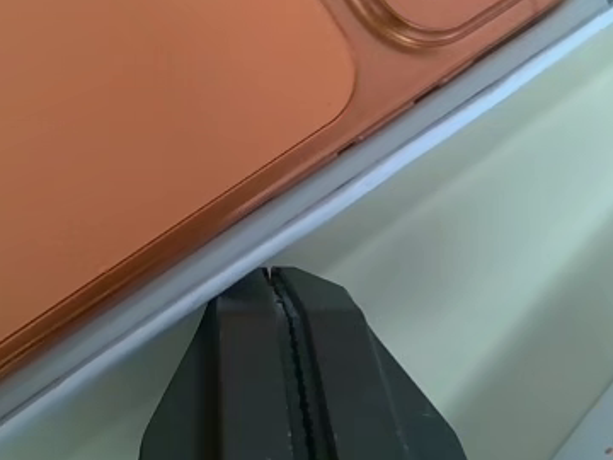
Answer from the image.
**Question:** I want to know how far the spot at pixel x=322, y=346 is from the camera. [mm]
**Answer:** 75 millimetres.

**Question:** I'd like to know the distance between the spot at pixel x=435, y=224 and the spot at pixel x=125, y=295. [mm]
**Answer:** 56 millimetres.

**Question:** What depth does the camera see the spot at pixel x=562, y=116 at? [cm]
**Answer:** 12.1 centimetres.

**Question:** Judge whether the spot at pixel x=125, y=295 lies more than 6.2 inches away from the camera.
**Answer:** No.

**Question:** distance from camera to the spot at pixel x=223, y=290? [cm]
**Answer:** 8.8 centimetres.

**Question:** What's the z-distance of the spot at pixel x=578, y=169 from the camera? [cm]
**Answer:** 12.4 centimetres.

